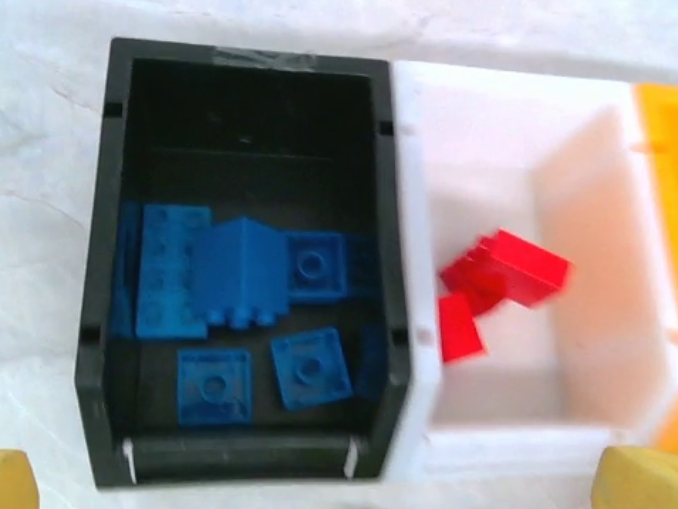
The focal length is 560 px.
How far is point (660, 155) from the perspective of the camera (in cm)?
26.5

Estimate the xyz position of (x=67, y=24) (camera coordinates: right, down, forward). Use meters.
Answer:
(-0.154, -0.130, 0.309)

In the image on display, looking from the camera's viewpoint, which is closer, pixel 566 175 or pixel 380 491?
pixel 380 491

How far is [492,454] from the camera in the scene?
0.245m

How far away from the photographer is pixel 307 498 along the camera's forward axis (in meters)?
0.262

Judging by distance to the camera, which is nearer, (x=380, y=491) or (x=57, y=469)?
(x=57, y=469)

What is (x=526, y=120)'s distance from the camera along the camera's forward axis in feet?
0.938

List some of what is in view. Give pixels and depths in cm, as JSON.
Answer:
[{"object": "white bin", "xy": [530, 432], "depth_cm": 24.7}, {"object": "black bin", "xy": [243, 454], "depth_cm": 22.2}]

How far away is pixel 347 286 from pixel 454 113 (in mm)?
99

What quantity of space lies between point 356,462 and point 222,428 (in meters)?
0.058

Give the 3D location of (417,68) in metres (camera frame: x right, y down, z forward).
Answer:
(0.035, -0.083, 0.253)

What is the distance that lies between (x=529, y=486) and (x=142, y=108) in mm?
264

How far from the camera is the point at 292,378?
25.4 cm

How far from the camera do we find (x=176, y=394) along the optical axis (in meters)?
0.258

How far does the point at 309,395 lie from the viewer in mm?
253

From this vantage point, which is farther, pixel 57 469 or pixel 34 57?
pixel 34 57

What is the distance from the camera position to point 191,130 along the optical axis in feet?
0.915

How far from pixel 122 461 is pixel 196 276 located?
85 millimetres
